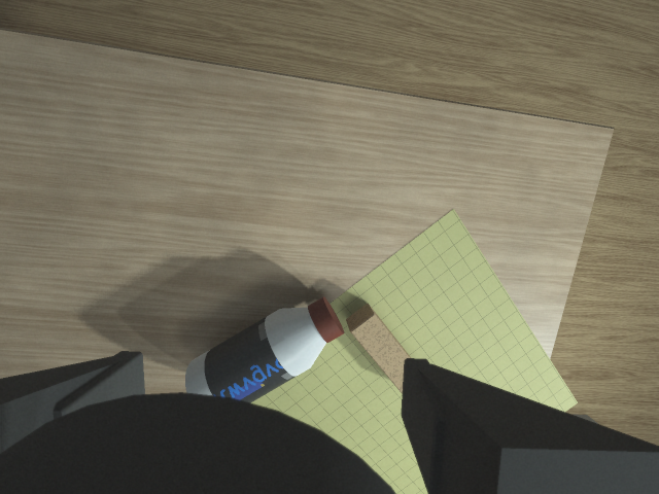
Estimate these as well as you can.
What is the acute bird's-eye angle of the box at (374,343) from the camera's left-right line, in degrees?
approximately 53°

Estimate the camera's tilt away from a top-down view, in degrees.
approximately 12°

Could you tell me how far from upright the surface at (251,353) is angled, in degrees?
approximately 52°

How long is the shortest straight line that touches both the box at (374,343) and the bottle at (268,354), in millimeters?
approximately 6 mm

